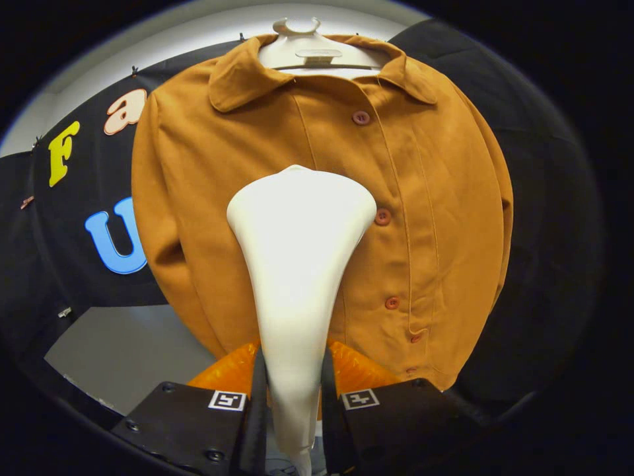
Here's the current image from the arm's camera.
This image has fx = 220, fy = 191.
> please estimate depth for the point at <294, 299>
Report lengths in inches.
about 4.3 in
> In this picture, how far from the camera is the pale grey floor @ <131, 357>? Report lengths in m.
about 0.204 m
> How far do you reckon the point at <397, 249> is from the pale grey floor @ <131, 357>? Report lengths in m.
about 0.444 m
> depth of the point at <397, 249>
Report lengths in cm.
about 19.8 cm
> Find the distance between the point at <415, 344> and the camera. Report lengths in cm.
about 22.8 cm
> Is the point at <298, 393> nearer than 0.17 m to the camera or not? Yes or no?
yes
